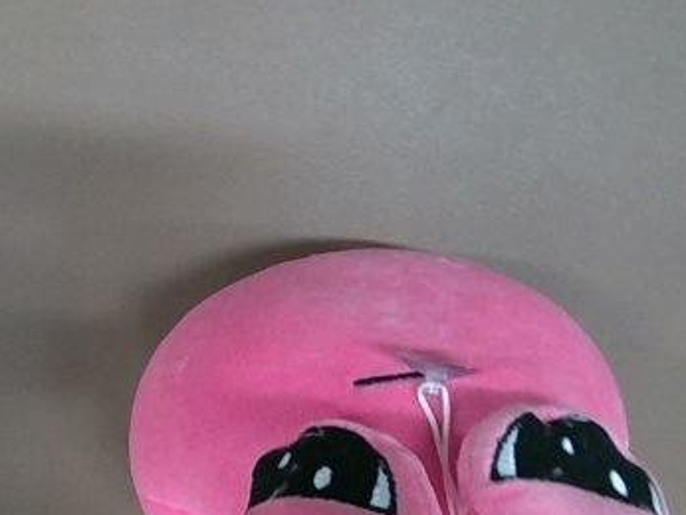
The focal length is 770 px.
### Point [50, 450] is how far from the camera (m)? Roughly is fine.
Maybe 0.34m.

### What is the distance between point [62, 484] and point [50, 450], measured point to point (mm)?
About 18mm apart.

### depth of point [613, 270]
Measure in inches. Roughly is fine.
Estimated at 14in.

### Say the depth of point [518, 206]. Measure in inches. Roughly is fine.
That's 14in.

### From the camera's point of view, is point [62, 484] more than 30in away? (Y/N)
N.

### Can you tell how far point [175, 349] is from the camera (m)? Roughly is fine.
Looks like 0.27m.

